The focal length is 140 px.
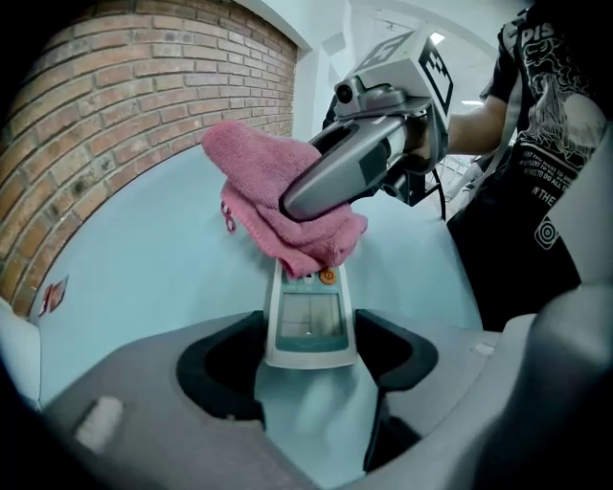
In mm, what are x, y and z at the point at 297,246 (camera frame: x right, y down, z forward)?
(-10, 4, 113)

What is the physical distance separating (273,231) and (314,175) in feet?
0.17

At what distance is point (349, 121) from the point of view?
0.12 meters

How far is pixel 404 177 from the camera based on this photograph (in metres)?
0.12

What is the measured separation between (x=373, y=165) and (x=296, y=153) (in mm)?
59

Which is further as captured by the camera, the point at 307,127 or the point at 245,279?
the point at 307,127

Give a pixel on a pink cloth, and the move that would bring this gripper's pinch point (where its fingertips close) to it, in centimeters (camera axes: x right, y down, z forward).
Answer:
[262,181], offset (-4.2, -9.6, -1.2)

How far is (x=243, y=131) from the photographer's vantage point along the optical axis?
0.09 m

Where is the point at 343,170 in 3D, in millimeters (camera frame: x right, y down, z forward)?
(24, -50, 97)

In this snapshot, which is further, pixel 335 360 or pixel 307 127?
pixel 307 127

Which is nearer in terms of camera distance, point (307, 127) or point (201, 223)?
point (201, 223)

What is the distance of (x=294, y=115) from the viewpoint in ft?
3.55

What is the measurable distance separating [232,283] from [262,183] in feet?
0.27

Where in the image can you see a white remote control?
(308, 321)

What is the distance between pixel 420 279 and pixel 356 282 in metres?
0.07

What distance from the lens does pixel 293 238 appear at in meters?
0.11

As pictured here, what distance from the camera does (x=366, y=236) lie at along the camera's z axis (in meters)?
0.16

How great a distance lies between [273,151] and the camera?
0.312ft

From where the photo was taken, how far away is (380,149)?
93 mm
